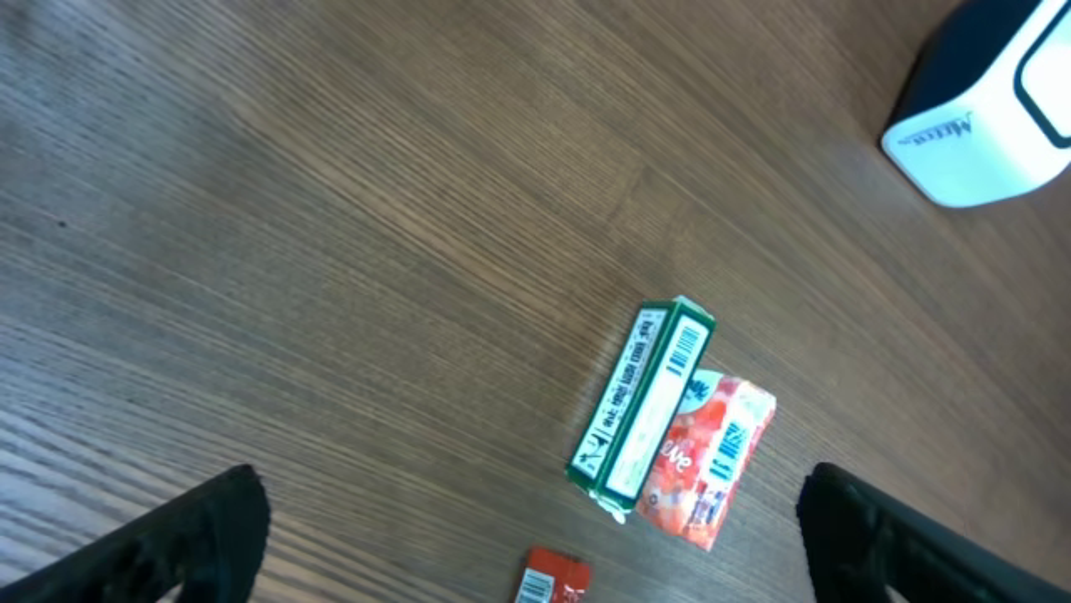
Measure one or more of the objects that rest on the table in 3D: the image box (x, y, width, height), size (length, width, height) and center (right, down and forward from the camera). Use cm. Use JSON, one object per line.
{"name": "red candy packet", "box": [636, 370, 139, 181], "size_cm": [7.2, 3.0, 5.5], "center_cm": [6.7, 6.7, 25.5]}
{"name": "green and white box", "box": [566, 296, 150, 225], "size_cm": [9.8, 2.4, 3.6], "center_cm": [4.5, 4.5, 25.6]}

